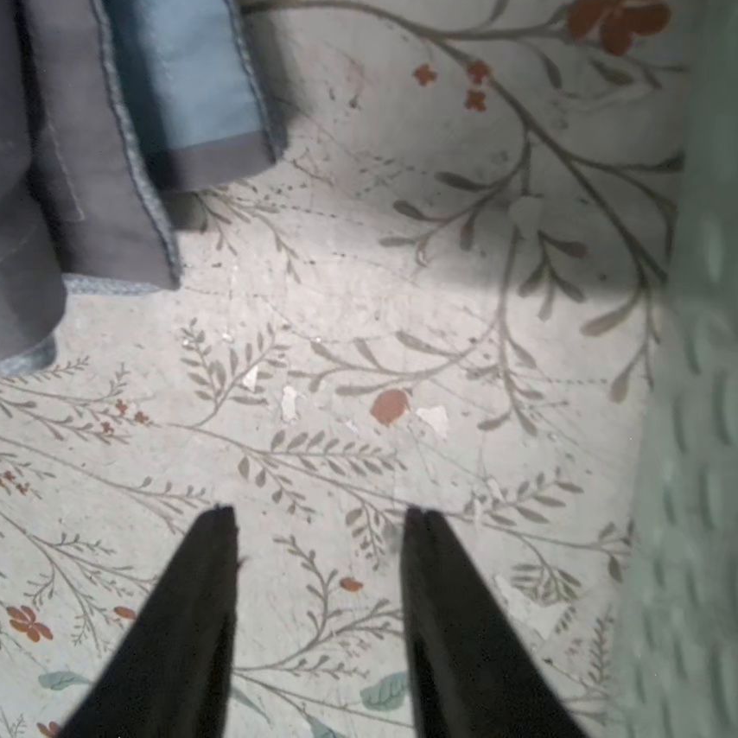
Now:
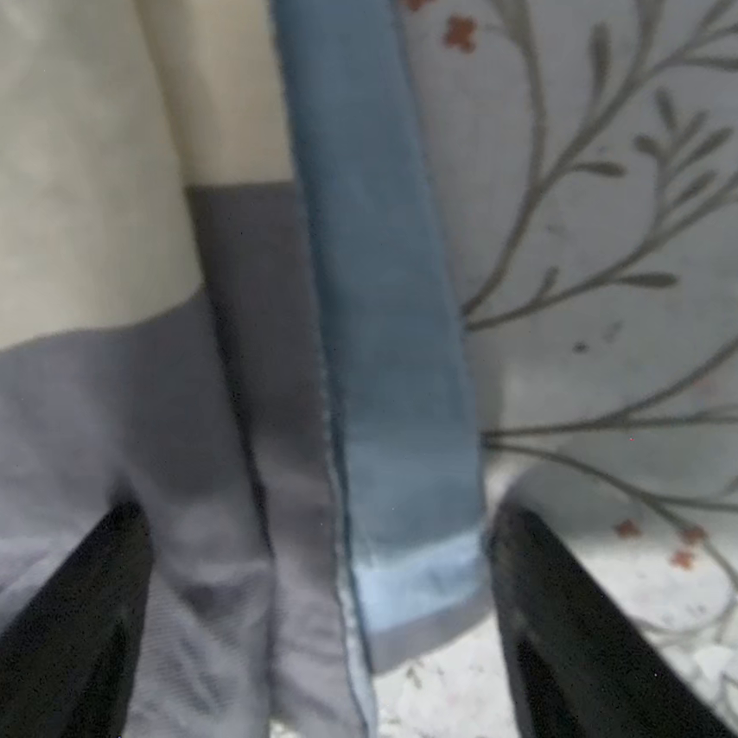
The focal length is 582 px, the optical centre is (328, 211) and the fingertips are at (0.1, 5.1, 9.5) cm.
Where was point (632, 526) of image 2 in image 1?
[428, 70]
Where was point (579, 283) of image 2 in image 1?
out of view
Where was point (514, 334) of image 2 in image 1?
out of view
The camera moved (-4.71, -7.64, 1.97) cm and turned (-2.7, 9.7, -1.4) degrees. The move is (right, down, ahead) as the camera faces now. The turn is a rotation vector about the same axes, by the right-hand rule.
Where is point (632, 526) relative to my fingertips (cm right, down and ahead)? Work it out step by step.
Match in image 1: (428, 70)
Lens distortion: small
Without the rotation = (428, 70) rotated by (2.7, -9.7, 1.4) degrees = (333, 44)
Disparity in y = 44 - 526 = -482 px
Pixels from centre = 44 - 211 = -167 px
Depth = (focal length · move down - pixels from centre · move ahead) / disparity = (582 · (-7.64) - (-167) · 1.97) / (-482) = (-4446.48 - (-328.99)) / (-482) = -4117.49 / (-482) = 8.5 cm
Right of the camera ≈ 4.5 cm
Down from the camera ≈ 4.3 cm
From the fingertips = (right, down, depth) - fingertips = (4.5, 4.3, 8.5) - (0.1, 5.1, 9.5) = (4.4, -0.8, -1.0) cm
Between the fingers? maybe
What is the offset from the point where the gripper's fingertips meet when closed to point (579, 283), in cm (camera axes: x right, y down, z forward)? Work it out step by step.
Match in image 1: out of view, so can't triangulate
Depth by eye ≈ 7.7 cm
Right of the camera = (x - centre x) · depth / focal length = (579 - 328) · 7.7 / 582 = 3.3 cm
Down from the camera = (y - centre y) · depth / focal length = (283 - 211) · 7.7 / 582 = 1.0 cm
From the fingertips = (right, down, depth) - fingertips = (3.3, 1.0, 7.7) - (0.1, 5.1, 9.5) = (3.2, -4.1, -1.8) cm
Between the fingers? no
